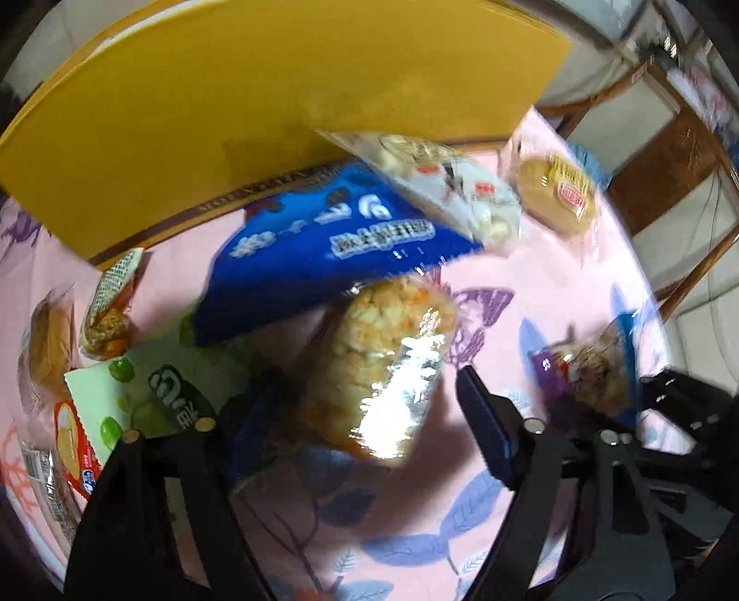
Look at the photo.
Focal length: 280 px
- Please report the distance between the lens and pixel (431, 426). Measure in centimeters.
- Roughly 12.8 cm from the viewpoint.
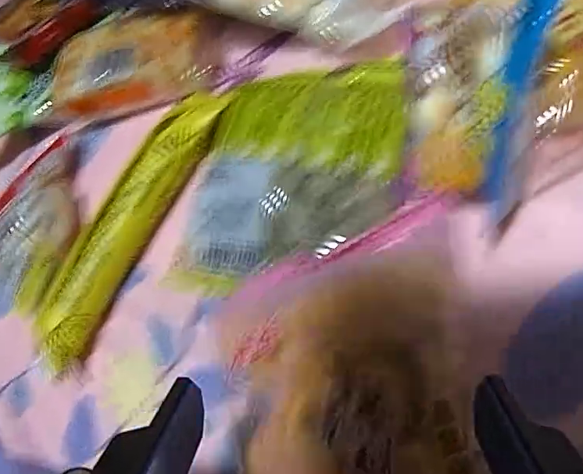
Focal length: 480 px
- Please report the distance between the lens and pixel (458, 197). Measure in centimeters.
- Roughly 16.0 cm from the viewpoint.
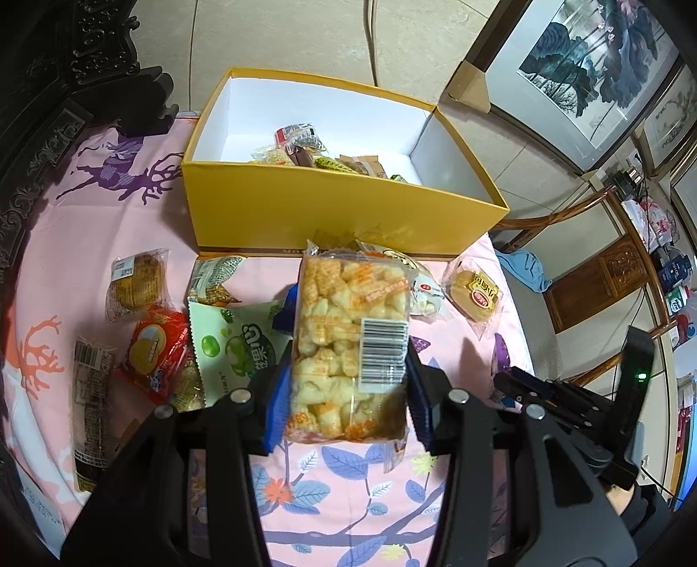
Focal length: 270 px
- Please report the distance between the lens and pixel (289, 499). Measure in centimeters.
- Roughly 16.9 cm from the viewpoint.
